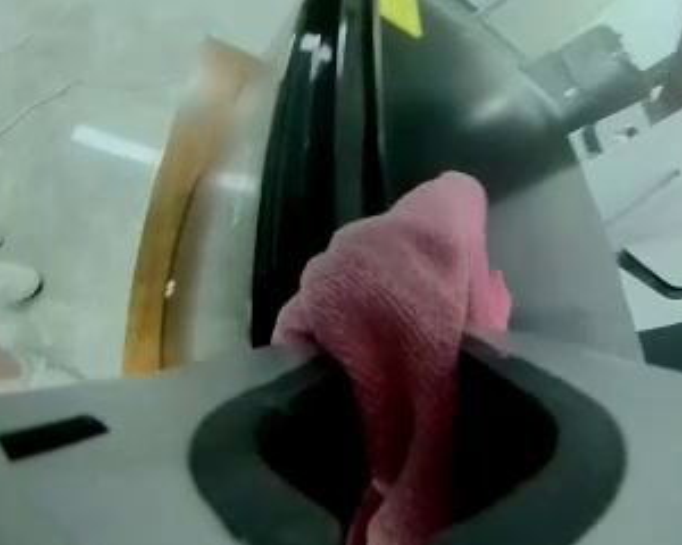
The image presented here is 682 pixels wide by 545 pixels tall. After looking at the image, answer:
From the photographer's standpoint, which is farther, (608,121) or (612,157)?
(608,121)

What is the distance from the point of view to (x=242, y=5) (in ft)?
5.46

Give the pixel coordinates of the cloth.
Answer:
[396, 319]

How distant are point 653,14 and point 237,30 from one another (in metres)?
4.48

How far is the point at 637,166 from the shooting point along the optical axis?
886 millimetres

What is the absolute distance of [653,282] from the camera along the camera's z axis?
985mm

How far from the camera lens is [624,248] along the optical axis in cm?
115.8

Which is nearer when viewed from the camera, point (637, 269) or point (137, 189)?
point (637, 269)

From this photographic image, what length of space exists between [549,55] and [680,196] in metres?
1.59

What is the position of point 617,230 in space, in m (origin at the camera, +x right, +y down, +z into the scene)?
(1.156, -0.102, 1.176)

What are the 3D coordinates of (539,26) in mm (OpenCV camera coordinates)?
(2198, -2652, 2700)

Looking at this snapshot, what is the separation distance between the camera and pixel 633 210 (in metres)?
1.05

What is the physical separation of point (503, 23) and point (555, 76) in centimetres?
168.8

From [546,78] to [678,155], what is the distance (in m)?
1.50

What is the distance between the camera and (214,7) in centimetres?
157.6

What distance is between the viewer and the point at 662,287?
952 mm

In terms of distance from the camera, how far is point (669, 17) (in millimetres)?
2054

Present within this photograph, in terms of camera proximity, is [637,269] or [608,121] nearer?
[637,269]
